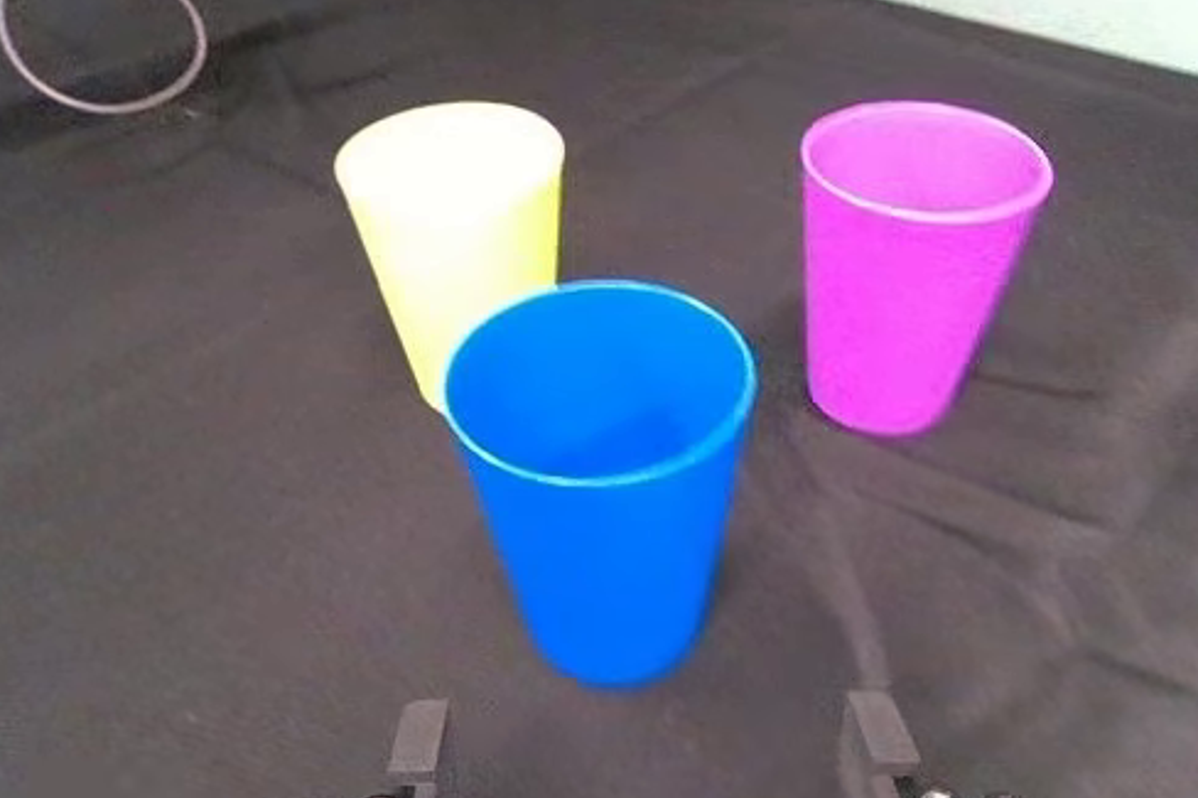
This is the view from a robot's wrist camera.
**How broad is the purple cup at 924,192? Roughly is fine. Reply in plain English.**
I'd say 5 cm.

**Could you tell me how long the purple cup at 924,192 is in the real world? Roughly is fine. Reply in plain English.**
I'd put the purple cup at 924,192 at 10 cm.

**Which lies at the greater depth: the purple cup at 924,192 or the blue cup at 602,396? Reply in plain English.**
That's the purple cup.

